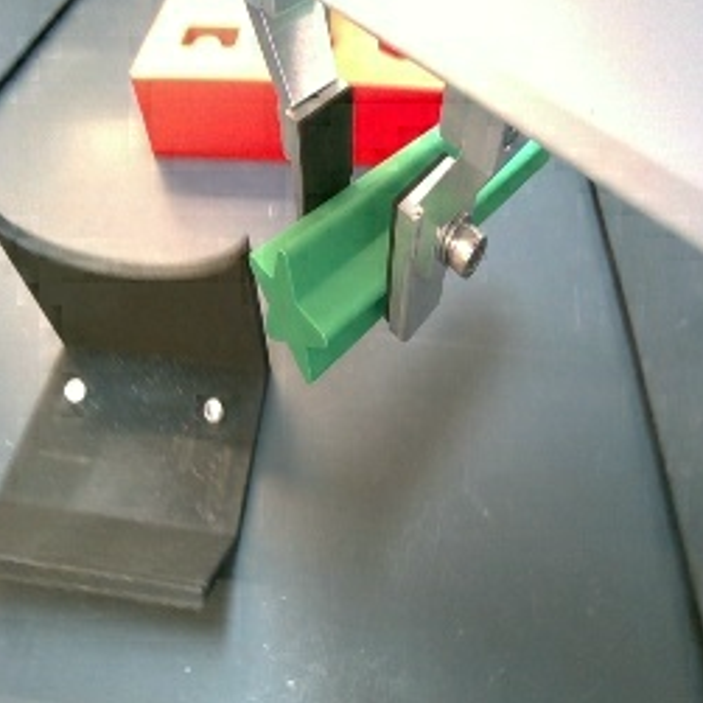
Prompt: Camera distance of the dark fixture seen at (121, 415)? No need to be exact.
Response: 0.23 m

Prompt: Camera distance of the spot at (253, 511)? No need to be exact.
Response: 0.21 m

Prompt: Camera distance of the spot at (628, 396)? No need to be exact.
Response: 0.25 m

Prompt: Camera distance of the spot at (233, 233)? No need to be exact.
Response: 0.30 m

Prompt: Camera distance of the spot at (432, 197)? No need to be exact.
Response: 0.11 m

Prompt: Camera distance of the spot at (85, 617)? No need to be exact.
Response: 0.19 m

